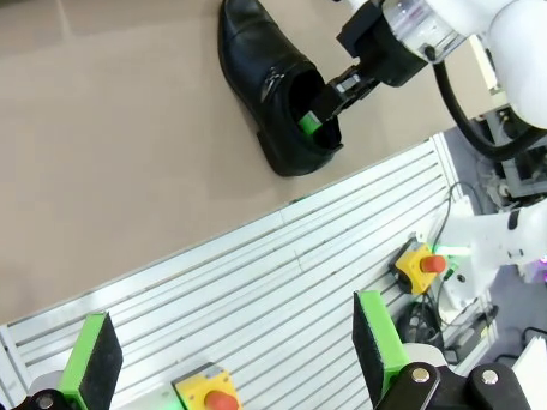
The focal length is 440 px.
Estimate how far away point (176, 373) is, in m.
0.61
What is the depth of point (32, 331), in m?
0.53
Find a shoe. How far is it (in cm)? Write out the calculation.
Location: (276, 80)
Edge pixels: (240, 98), (310, 61)
Size in the image = sqrt((310 - 240)^2 + (98 - 61)^2) = 79 px
Actual size ≈ 10.0 cm
Distance = focal length * actual size / size in the image = 440 * 10.0 / 79 = 55.7 cm
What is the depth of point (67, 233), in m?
0.45
